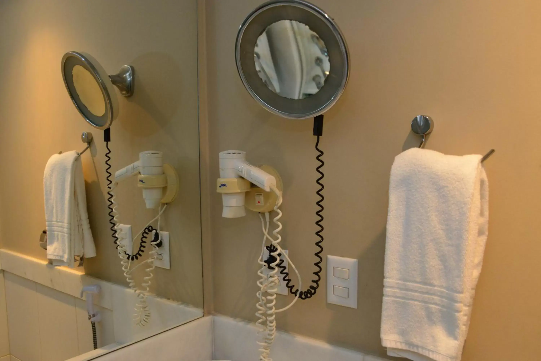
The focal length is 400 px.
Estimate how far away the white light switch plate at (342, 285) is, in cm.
95.0
